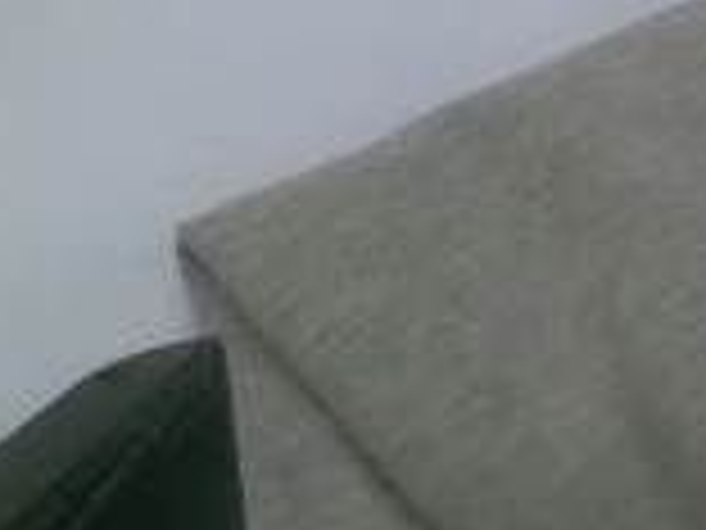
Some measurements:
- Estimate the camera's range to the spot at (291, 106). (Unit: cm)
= 19.5
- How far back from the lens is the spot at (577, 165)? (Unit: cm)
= 15.7
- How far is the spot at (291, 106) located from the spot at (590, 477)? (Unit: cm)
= 9.7
